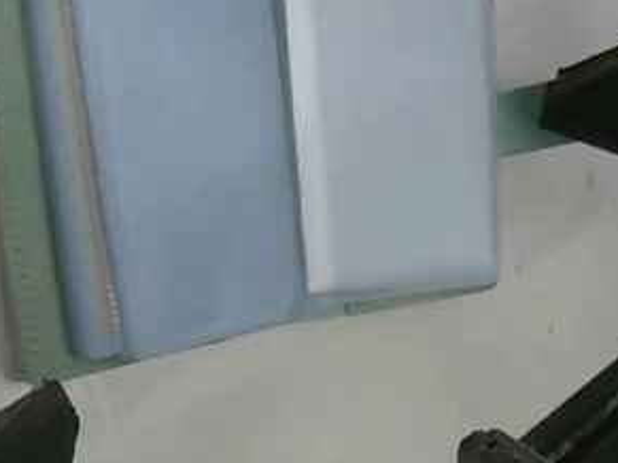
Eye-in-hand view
### In terms of distance to the camera, which is greater: the point at <425, 215> or the point at <75, 126>?
Options: the point at <425, 215> | the point at <75, 126>
the point at <425, 215>

### In terms of distance to the camera, which is greater: the point at <338, 359> or the point at <589, 207>?
Options: the point at <338, 359> | the point at <589, 207>
the point at <589, 207>

### what depth is the point at <190, 94> at
Options: 44.9 centimetres | 20.7 centimetres | 30.5 centimetres
20.7 centimetres

### depth from camera for the point at <60, 196>
Options: 28.2 centimetres | 19.2 centimetres | 41.4 centimetres
19.2 centimetres

### What distance separates the point at <425, 215> from the point at <60, 196>?
Options: 11.0 centimetres | 22.4 centimetres
11.0 centimetres

### How much distance separates the camera from the point at <103, 427>?
Options: 20.4 centimetres | 12.5 centimetres
20.4 centimetres

